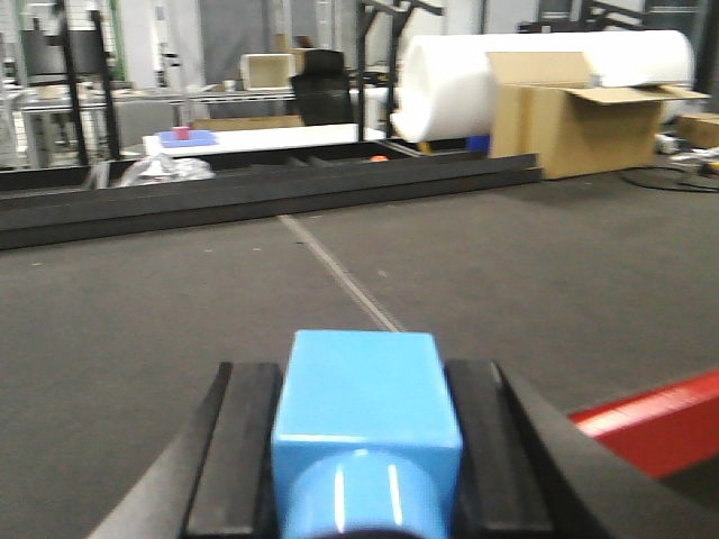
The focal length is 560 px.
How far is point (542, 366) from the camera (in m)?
0.699
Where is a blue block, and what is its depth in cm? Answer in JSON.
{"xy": [365, 421], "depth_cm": 8.9}
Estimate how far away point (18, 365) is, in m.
0.720
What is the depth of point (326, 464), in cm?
8.4
